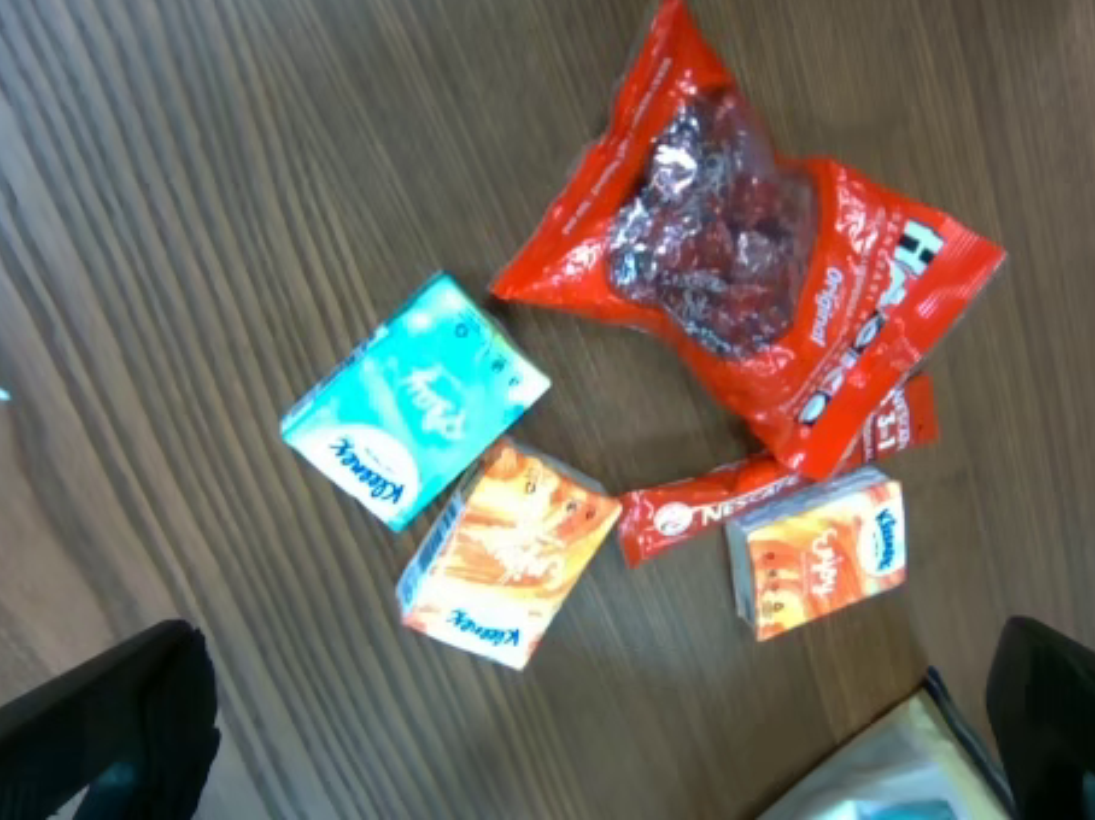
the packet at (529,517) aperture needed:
2.1 inches.
